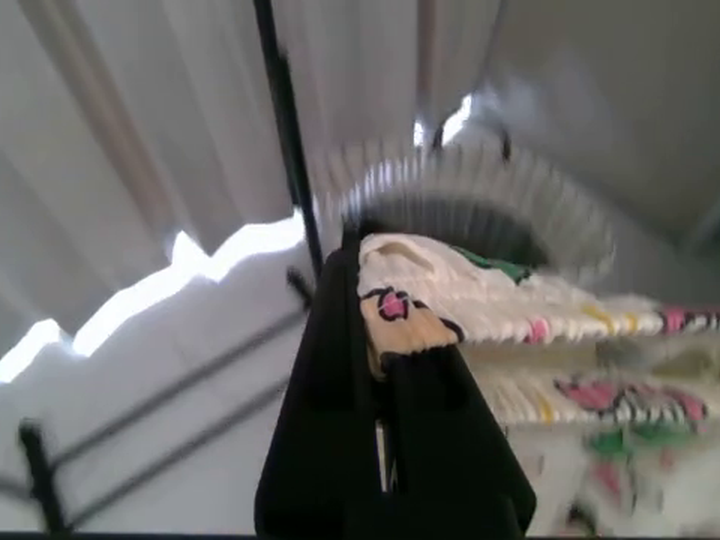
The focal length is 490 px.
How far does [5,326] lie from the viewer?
3.473ft

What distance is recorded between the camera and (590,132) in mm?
1449

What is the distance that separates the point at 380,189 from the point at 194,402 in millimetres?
647

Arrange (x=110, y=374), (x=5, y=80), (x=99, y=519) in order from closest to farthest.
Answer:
(x=5, y=80)
(x=99, y=519)
(x=110, y=374)

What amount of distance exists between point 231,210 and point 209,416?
508mm

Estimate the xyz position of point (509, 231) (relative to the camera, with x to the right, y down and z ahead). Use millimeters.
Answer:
(312, -80, 1047)

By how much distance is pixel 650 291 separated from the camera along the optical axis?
1292mm

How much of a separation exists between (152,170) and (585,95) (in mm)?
1184

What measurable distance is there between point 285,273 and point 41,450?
0.704 meters

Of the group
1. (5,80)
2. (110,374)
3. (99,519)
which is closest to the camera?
(5,80)

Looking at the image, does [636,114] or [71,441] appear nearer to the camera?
[71,441]

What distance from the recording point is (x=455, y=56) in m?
1.432

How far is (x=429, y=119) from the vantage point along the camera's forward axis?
4.897ft

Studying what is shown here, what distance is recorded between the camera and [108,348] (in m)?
1.177

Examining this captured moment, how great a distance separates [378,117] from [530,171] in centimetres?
51.9

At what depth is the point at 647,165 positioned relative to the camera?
4.457 ft

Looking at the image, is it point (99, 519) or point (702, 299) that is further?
point (702, 299)

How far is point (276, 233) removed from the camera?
53.93 inches

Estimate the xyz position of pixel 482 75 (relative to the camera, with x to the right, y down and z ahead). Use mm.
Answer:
(409, -652, 1666)

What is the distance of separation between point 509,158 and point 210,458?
87.0 cm

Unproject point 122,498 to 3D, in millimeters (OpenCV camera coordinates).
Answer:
(-499, 482, 981)

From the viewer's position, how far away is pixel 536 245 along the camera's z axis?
98.6cm

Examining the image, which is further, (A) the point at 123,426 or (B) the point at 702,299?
(B) the point at 702,299
